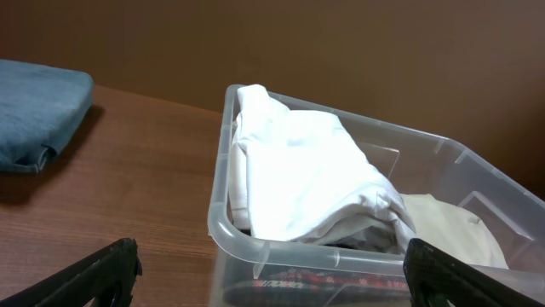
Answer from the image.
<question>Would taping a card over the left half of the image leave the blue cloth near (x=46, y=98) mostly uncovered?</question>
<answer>No</answer>
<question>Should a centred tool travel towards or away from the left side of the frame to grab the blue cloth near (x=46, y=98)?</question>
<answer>Towards</answer>
